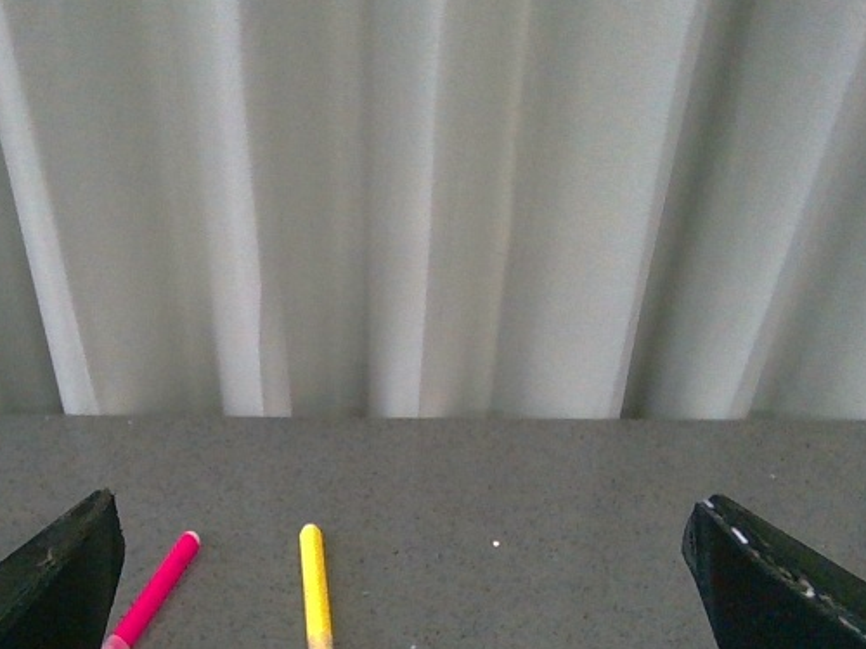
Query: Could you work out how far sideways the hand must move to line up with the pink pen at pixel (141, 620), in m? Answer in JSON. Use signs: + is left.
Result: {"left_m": 0.132}
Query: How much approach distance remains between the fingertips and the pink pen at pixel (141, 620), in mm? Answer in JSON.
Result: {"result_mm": 215}
